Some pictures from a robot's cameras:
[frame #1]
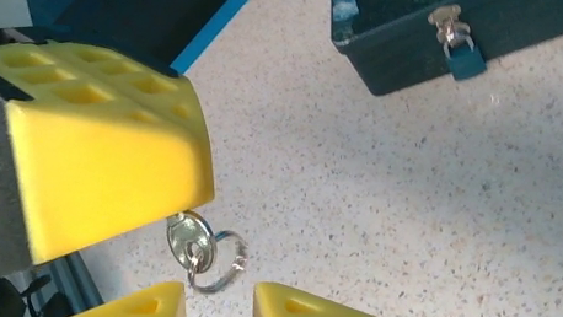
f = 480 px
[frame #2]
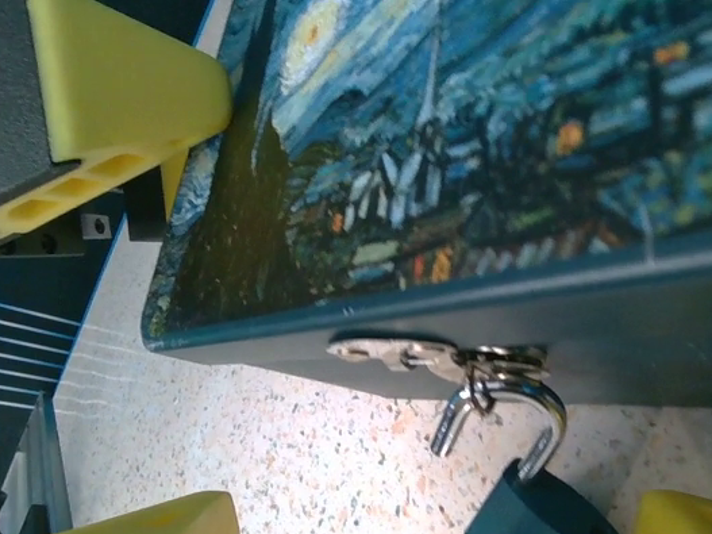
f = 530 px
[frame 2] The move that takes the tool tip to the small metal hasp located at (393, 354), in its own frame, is 0.2 in to the left, 1.3 in up and 0.0 in back.
